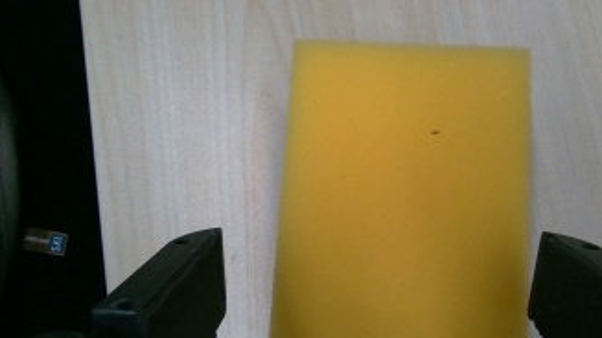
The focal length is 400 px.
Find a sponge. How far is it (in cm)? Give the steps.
Location: (404, 236)
Edges: (278, 236), (526, 246)
Apparent size = sqrt((526 - 278)**2 + (246 - 236)**2) = 248 px
True size ~ 6.7 cm
Distance = focal length * true size / apparent size = 400 * 6.7 / 248 = 10.8 cm
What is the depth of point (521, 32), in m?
0.151
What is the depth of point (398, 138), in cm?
11.2
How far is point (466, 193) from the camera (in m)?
0.110
